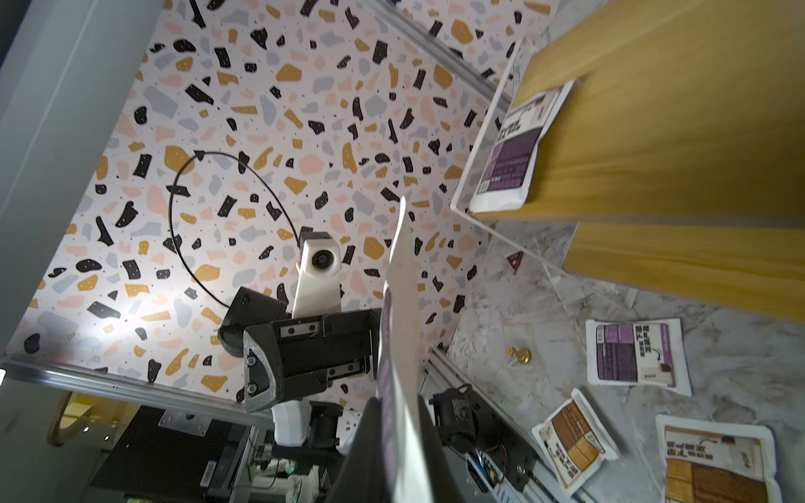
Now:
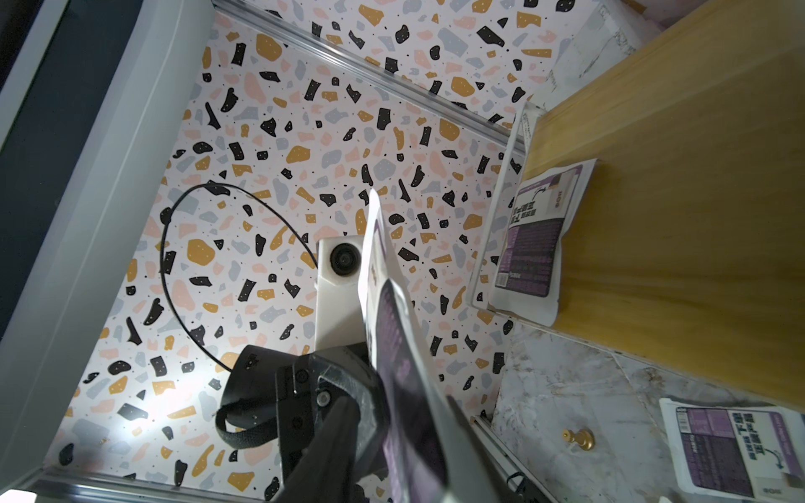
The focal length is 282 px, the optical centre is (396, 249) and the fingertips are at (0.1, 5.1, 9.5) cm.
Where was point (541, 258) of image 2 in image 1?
[519, 159]
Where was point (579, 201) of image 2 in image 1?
[557, 111]
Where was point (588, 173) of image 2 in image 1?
[567, 90]
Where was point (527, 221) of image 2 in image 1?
[512, 135]
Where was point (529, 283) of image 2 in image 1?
[507, 181]
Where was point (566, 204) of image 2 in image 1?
[546, 115]
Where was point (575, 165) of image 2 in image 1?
[558, 86]
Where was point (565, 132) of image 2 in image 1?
[554, 63]
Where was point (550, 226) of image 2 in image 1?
[530, 134]
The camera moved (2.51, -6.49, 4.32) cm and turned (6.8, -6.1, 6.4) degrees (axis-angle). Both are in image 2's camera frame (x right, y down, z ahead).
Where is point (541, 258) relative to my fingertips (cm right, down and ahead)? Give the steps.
Match in image 1: (519, 159)
Lens distortion: small, but non-square pixels can throw off triangulation
Depth by eye ~ 20.5 cm
Right of the camera = (x - centre x) * depth / focal length = (541 - 396) * 20.5 / 282 = 10.5 cm
Down from the camera = (y - centre y) * depth / focal length = (258 - 249) * 20.5 / 282 = 0.7 cm
Offset = (right, down, depth) - fingertips = (10.5, 0.7, 20.5) - (0.1, 5.1, 9.5) = (10.4, -4.4, 11.0) cm
Between the fingers? no
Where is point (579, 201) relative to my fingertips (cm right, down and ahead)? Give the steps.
Match in image 1: (557, 111)
Lens distortion: small, but non-square pixels can throw off triangulation
Depth by eye ~ 18.9 cm
Right of the camera ~ 12.2 cm
Down from the camera ~ -3.0 cm
Offset = (right, down, depth) - fingertips = (12.2, -3.0, 18.9) - (0.1, 5.1, 9.5) = (12.1, -8.1, 9.4) cm
Between the fingers? no
